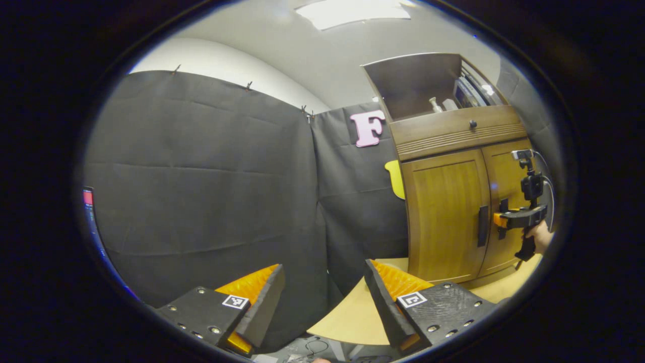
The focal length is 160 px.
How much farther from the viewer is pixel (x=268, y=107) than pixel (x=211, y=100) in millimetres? 412
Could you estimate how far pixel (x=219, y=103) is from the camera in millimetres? 702
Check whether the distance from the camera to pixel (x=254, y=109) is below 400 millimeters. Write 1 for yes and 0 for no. 0
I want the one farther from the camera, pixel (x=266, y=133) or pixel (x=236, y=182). pixel (x=266, y=133)
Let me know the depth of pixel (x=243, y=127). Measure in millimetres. 832
